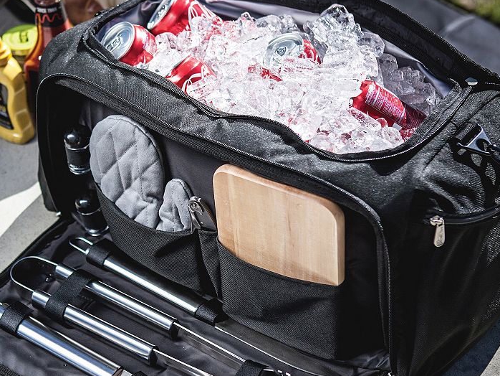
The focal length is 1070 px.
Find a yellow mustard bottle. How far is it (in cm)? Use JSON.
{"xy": [6, 93], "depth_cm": 142.6}
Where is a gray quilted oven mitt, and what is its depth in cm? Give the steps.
Pixel: (137, 176)
Opposite edges: (98, 123), (180, 230)
Size in the image = sqrt((180 - 98)**2 + (230 - 123)**2) = 135 px
Actual size ~ 15.3 cm
Distance from the camera = focal length * actual size / size in the image = 1070 * 15.3 / 135 = 121.3 cm
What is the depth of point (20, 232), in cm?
138.1
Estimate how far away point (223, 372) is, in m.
1.198
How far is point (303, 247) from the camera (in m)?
1.121
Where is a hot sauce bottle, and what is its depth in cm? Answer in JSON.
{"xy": [44, 26], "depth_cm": 136.4}
